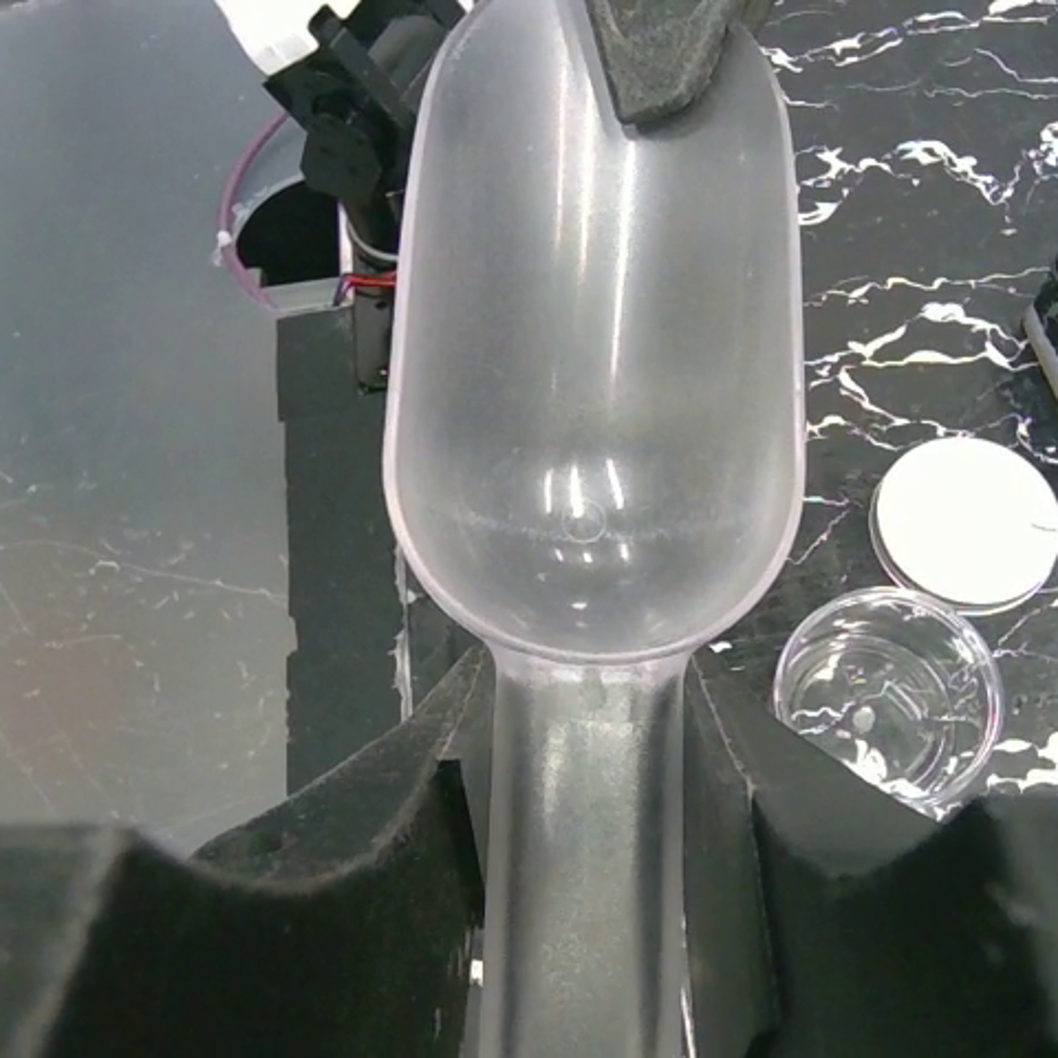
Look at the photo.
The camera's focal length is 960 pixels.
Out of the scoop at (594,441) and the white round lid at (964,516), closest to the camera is the scoop.
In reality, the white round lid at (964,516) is eight centimetres wide.
